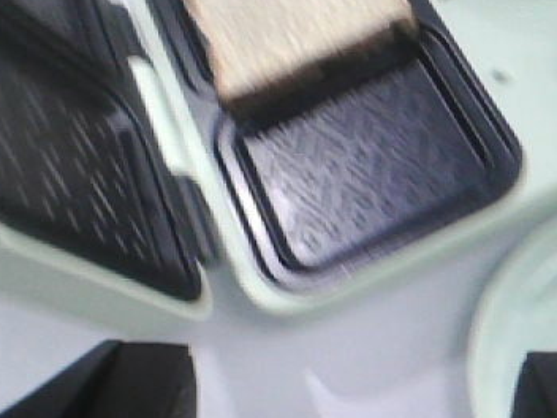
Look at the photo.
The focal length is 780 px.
For the spot at x=97, y=203 and the spot at x=246, y=51, which is farther from the camera?

Comparing how far the spot at x=97, y=203 and the spot at x=246, y=51 are from the camera, the farther is the spot at x=246, y=51.

Report the point-to-point distance between the spot at x=334, y=189 and the spot at x=519, y=315.

The distance of the spot at x=334, y=189 from the spot at x=519, y=315 is about 0.112 m.

What's the as-the-crow-flies distance from the spot at x=513, y=309 to the spot at x=246, y=51?

The estimated distance from the spot at x=246, y=51 to the spot at x=513, y=309 is 0.188 m.

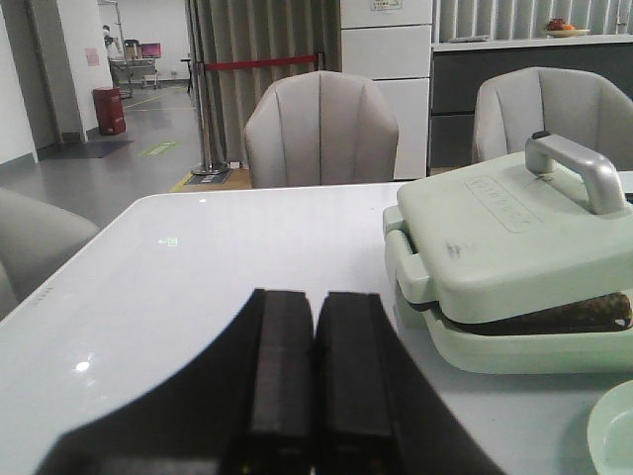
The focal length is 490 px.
For the spot at x=587, y=458 and the spot at x=332, y=173, which is farther from the camera?

Comparing how far the spot at x=587, y=458 and the spot at x=332, y=173 are from the camera, the farther is the spot at x=332, y=173.

Report the point-to-point distance between the spot at x=303, y=176 and the spot at x=587, y=458.

The distance of the spot at x=303, y=176 from the spot at x=587, y=458 is about 1.320 m.

What's the as-the-crow-flies distance from the spot at x=209, y=294 to the spot at x=36, y=431?

The estimated distance from the spot at x=36, y=431 to the spot at x=209, y=294 is 0.220 m.

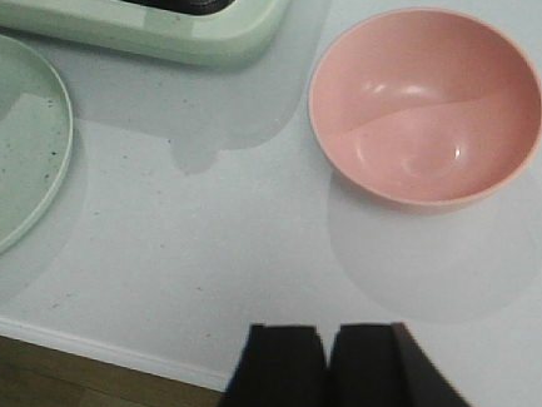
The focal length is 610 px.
For the spot at x=49, y=10 and the spot at x=257, y=341, which is farther from the camera?

Comparing how far the spot at x=49, y=10 and the spot at x=257, y=341 are from the camera, the farther is the spot at x=49, y=10.

Report the point-to-point distance between the spot at x=49, y=10 and the spot at x=184, y=6.

The distance of the spot at x=49, y=10 from the spot at x=184, y=6 is about 0.087 m.

What's the as-the-crow-flies distance from the spot at x=148, y=236 to the spot at x=189, y=23?

The estimated distance from the spot at x=189, y=23 to the spot at x=148, y=236 is 0.135 m.

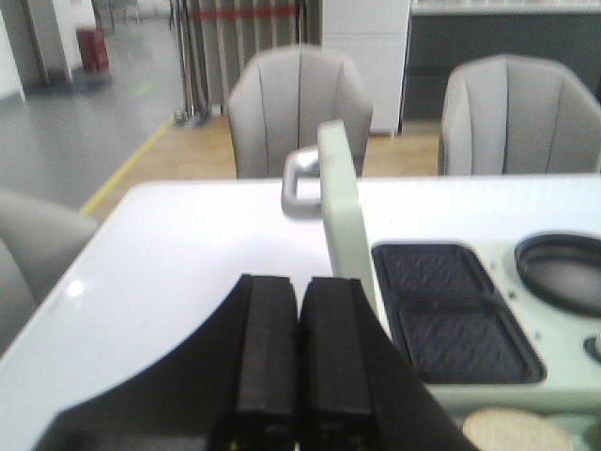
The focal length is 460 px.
For the spot at x=495, y=303 and the spot at x=316, y=255, which is farther from the camera?

Comparing how far the spot at x=495, y=303 and the spot at x=316, y=255 are from the camera, the farther is the spot at x=316, y=255.

Report the point-to-point distance between the spot at x=470, y=256 and the spot at x=365, y=430.

The distance of the spot at x=470, y=256 from the spot at x=365, y=430 is about 0.587 m.

What's the as-the-crow-flies distance from the spot at x=495, y=303 to the spot at x=316, y=255?

The estimated distance from the spot at x=316, y=255 to the spot at x=495, y=303 is 0.282 m.

